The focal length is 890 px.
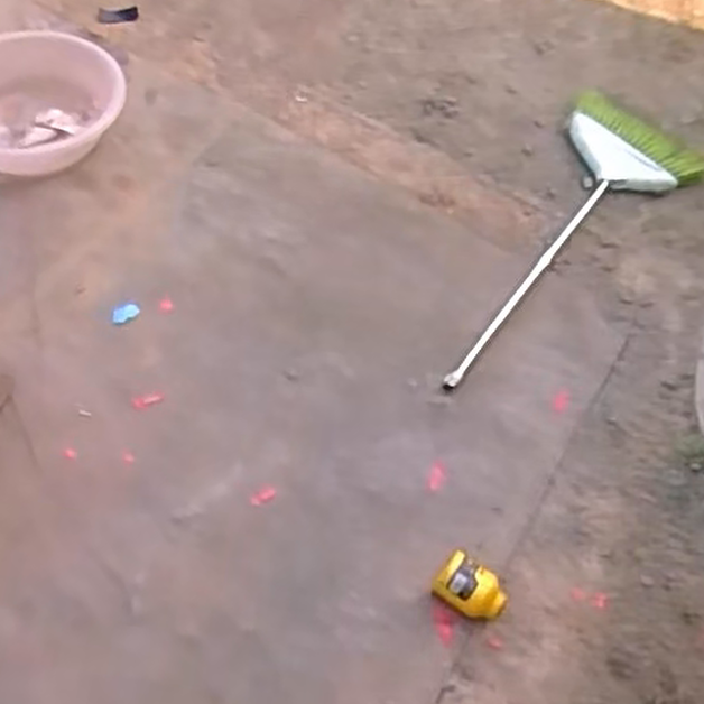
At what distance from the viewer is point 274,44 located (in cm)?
181.4

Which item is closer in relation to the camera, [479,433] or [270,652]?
[270,652]

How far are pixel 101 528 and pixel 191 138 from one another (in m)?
0.740

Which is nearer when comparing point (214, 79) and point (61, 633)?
point (61, 633)

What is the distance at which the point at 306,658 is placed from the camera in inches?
45.13

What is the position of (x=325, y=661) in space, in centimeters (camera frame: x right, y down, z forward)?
(-3.7, 38.2, 114.3)

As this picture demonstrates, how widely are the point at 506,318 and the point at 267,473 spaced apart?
46.7 centimetres

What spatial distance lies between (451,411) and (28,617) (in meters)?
0.649

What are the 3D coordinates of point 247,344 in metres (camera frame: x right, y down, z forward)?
(-0.164, -0.012, 1.375)

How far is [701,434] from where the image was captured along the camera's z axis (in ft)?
4.522

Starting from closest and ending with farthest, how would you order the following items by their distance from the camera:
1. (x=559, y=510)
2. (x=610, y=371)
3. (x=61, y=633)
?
(x=61, y=633) < (x=559, y=510) < (x=610, y=371)

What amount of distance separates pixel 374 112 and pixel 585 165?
395 mm

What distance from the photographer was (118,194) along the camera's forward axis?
1485 millimetres

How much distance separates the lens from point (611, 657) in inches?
47.29

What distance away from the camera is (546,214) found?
1605 mm

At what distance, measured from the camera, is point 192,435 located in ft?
4.195

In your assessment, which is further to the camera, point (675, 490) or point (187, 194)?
point (187, 194)

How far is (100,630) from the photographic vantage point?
3.738ft

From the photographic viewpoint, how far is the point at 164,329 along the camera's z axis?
1.374 metres

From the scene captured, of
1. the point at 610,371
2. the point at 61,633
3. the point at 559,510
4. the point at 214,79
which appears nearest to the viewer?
the point at 61,633

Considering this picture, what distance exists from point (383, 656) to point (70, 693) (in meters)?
0.392

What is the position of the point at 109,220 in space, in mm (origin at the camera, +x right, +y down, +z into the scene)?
(-409, -221, 1455)

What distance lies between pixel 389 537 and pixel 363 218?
58.7 centimetres
